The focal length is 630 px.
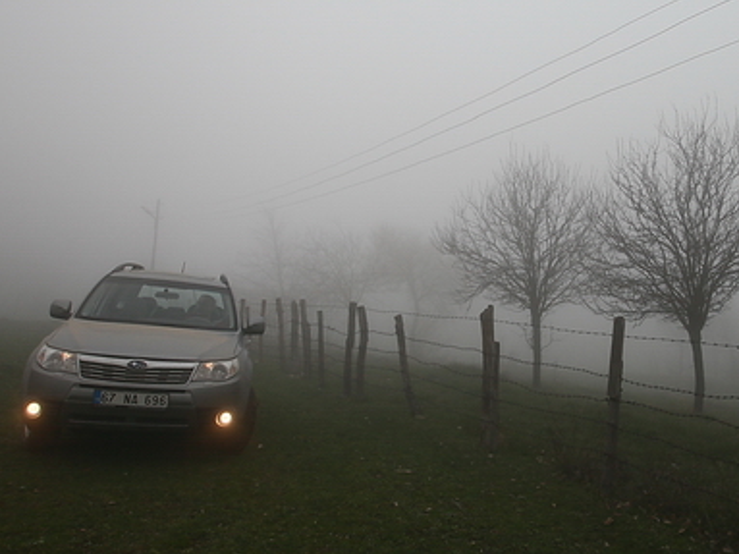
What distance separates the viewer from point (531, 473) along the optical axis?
7772mm

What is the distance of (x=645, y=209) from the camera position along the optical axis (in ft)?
45.5

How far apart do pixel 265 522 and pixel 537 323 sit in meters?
14.9

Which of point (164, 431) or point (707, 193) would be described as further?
point (707, 193)

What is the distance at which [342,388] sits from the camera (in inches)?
562

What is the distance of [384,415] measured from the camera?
1128 centimetres

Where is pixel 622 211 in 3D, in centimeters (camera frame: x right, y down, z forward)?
(634, -162, 1464)

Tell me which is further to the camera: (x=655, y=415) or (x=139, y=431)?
(x=655, y=415)

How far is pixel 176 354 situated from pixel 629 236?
11.2 meters

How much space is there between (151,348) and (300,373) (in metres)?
10.7

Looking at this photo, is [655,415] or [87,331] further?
[655,415]

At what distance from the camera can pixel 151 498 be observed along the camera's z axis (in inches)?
254

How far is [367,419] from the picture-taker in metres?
10.9

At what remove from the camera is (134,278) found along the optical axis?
9.15m

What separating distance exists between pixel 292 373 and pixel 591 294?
29.4 feet

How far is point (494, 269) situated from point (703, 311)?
8301 mm

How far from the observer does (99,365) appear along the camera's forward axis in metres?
7.04

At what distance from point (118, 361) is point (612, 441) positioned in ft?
17.2

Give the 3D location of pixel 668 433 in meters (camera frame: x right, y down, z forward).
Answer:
(5.43, 2.86, 10.58)

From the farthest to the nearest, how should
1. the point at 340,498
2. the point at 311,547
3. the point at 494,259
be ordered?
the point at 494,259 > the point at 340,498 > the point at 311,547

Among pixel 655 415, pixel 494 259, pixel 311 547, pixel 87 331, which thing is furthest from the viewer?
pixel 494 259

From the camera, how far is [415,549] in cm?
533

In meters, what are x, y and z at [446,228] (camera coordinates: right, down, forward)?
(3.50, -2.05, 26.70)
